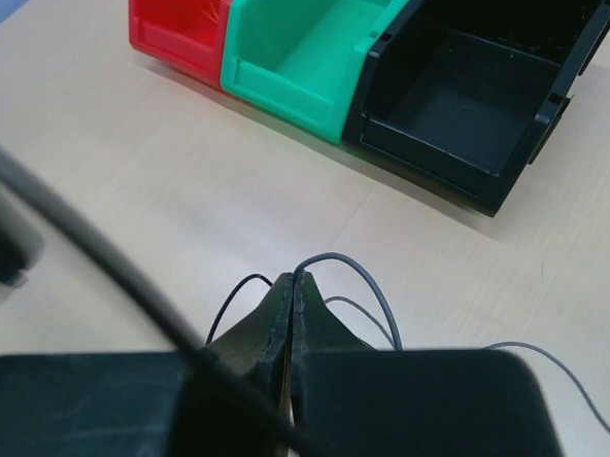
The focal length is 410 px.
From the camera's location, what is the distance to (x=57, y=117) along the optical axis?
40.1cm

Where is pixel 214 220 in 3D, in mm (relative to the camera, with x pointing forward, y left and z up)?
(322, 71, 6)

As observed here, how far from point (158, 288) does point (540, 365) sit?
0.853 feet

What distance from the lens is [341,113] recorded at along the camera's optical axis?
0.291 m

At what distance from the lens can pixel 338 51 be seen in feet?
1.224

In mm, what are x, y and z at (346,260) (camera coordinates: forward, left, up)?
(289, -30, -23)

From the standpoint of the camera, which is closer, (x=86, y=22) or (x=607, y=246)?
(x=607, y=246)

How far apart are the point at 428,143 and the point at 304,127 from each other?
0.317 feet

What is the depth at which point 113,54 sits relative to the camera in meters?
0.428

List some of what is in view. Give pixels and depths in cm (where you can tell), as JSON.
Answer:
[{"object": "paler grey strand", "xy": [557, 362]}, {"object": "red bin", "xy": [180, 26]}, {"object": "black bin", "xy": [474, 94], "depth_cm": 32.9}, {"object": "dark grey cable", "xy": [366, 274]}, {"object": "table", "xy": [135, 154], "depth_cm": 36.4}]

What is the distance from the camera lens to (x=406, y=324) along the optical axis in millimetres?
265

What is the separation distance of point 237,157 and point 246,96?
51mm

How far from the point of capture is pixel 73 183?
36.2 cm

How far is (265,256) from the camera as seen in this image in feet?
0.990

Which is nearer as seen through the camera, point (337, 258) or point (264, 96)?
point (337, 258)

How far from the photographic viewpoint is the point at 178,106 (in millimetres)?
380

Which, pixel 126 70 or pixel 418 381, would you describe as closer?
pixel 418 381

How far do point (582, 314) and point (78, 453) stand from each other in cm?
29.4
